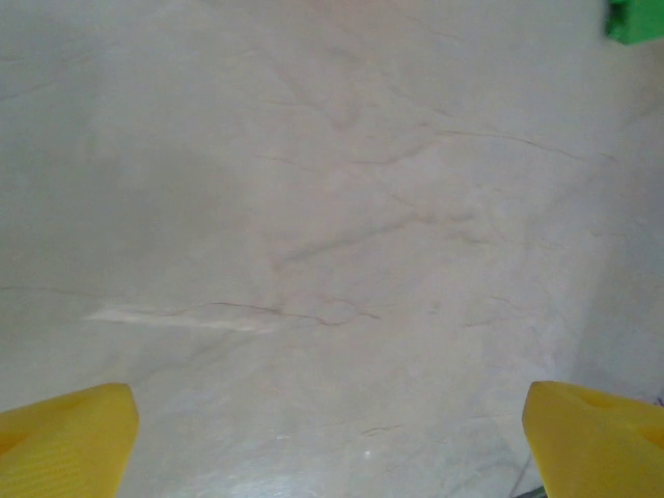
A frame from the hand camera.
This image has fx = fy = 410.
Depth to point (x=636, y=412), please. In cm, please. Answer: It's 7.3 cm away.
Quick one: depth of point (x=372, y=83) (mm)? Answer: Around 137 mm.
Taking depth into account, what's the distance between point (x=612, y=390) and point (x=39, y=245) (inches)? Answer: That's roughly 20.9 in.
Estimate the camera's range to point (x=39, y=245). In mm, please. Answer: 99 mm, roughly.
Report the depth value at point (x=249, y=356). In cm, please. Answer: Somewhere near 14.7 cm.
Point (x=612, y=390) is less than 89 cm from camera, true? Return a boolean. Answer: True
